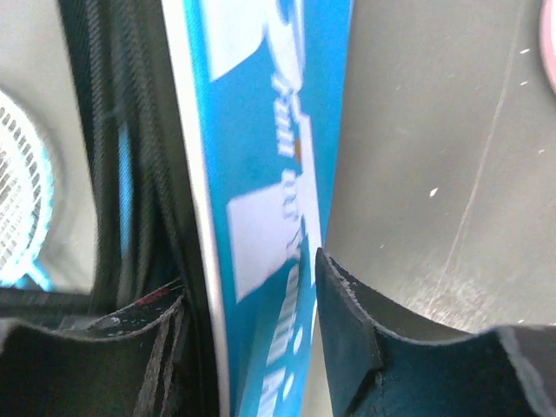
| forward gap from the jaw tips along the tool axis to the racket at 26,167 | 6.3 inches. |
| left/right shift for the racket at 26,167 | Left by 9.4 inches. |
